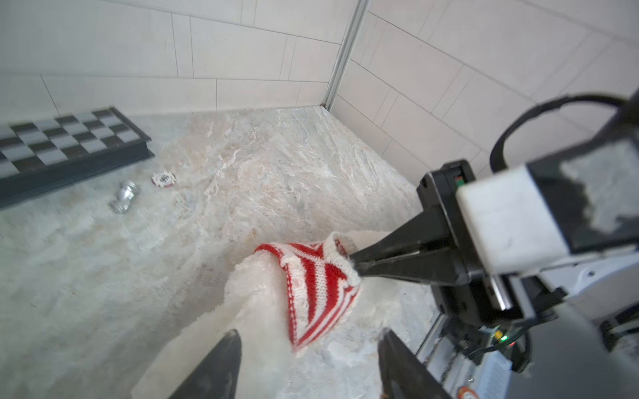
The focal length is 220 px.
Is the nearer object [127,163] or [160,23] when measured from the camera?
[127,163]

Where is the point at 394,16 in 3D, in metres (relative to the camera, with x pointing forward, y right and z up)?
(0.676, 0.263, 0.557)

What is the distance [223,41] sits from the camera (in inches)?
22.19

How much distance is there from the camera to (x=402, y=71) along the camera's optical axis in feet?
2.32

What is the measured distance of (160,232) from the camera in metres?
0.37

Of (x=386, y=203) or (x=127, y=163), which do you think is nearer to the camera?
(x=127, y=163)

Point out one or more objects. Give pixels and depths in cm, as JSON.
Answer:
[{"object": "teddy bear", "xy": [256, 311], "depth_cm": 15.0}, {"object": "striped sweater", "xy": [318, 287], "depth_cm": 15.7}]

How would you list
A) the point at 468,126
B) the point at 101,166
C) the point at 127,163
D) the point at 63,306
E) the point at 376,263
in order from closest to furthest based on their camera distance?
the point at 376,263 → the point at 63,306 → the point at 101,166 → the point at 127,163 → the point at 468,126

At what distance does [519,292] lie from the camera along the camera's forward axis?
0.417 ft

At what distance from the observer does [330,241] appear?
0.566 feet

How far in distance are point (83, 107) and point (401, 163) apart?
87.6cm

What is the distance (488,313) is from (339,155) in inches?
23.36

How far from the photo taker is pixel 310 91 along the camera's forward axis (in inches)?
33.67

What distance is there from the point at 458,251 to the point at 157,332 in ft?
1.12

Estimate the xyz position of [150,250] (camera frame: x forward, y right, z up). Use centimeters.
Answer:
(34.4, -24.3, -5.3)

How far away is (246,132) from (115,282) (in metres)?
0.44

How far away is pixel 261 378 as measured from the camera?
0.437ft

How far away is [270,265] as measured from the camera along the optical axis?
0.17m
